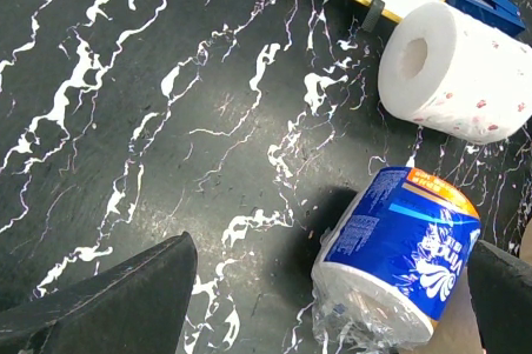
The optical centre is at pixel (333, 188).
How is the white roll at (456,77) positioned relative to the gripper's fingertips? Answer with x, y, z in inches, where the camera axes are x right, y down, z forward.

4.1, -4.4, 9.3

